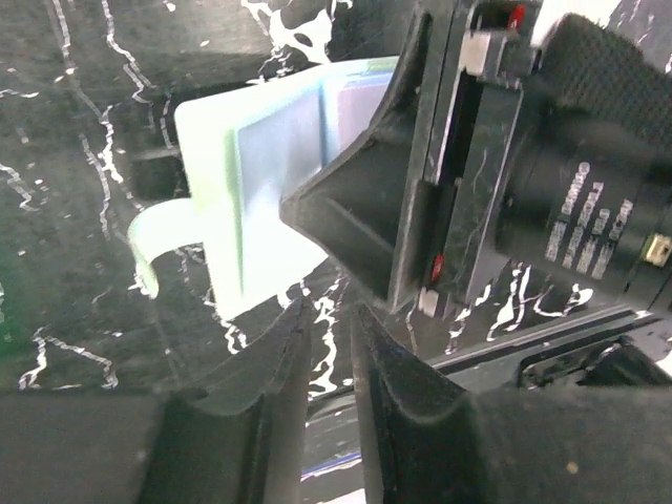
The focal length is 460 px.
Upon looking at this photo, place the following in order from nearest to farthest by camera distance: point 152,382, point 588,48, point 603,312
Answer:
point 588,48 < point 152,382 < point 603,312

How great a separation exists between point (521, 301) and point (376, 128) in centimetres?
26.0

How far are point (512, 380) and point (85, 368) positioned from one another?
0.35m

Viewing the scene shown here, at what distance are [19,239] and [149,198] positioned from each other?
6.1cm

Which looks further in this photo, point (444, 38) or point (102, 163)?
point (102, 163)

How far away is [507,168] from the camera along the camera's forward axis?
12.4cm

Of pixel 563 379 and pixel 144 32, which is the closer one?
pixel 144 32

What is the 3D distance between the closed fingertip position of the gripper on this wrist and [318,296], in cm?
13.7

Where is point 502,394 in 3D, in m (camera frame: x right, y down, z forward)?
(0.012, 0.011, 0.033)

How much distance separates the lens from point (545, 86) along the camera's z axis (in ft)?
0.37

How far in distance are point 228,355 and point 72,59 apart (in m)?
0.18

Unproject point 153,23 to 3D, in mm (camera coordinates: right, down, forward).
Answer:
(-73, -92, 182)

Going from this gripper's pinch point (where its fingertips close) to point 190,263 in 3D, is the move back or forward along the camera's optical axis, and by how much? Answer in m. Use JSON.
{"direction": "forward", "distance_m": 0.094}

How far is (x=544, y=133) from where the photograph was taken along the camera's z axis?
0.408 ft

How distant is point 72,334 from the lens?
0.794 ft

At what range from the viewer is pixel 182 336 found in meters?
0.27

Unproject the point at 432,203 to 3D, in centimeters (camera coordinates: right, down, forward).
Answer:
(3.0, -1.5, 14.3)

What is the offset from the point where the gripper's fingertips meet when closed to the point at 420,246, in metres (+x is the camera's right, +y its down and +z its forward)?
(0.030, -0.021, 0.001)

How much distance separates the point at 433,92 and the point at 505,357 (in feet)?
1.06

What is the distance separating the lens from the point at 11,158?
0.19 meters

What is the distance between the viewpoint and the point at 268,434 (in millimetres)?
62

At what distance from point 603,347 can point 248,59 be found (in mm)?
408

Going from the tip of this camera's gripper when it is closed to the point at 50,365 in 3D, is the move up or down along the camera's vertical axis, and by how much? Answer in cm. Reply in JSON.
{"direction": "down", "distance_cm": 4.4}

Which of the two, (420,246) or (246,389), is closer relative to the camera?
(246,389)

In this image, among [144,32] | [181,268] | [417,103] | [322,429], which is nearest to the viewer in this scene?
[417,103]

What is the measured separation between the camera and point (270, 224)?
211 millimetres

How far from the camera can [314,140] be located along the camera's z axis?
0.712 feet
